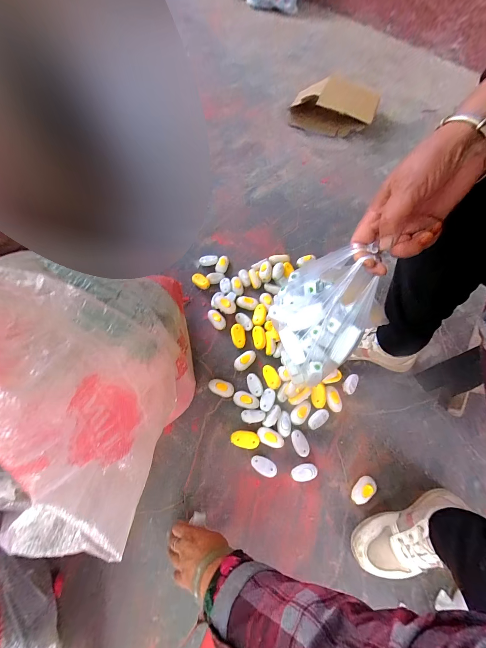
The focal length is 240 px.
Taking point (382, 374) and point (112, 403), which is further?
point (382, 374)

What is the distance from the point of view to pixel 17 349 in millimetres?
198

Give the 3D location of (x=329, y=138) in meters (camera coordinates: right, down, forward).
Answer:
(0.350, -0.753, 1.094)

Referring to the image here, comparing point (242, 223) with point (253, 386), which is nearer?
point (253, 386)

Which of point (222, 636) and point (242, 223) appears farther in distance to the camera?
point (242, 223)

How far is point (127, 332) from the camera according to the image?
34.1 centimetres

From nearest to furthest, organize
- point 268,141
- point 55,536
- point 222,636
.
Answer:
point 222,636
point 55,536
point 268,141

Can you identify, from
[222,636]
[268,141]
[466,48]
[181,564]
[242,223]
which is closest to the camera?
[222,636]

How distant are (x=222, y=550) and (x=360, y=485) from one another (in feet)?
1.01

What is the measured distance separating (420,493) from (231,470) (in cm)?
40.2

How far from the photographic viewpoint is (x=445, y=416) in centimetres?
57.7

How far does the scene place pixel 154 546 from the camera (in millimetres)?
422

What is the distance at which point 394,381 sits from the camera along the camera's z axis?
0.61 meters

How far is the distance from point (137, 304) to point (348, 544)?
1.970ft

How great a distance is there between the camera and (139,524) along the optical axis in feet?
1.43

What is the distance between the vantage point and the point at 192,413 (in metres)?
0.54

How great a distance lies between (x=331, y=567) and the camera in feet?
1.40

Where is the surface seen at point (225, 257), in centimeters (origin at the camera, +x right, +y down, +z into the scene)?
(-5.5, -18.6, 73.2)

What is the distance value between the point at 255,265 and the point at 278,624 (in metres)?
0.68

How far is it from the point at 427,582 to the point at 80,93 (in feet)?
4.04

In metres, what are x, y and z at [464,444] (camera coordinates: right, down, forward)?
(0.503, 0.279, 0.558)

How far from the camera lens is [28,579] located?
11.37 inches

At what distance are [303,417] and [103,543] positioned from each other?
1.341ft
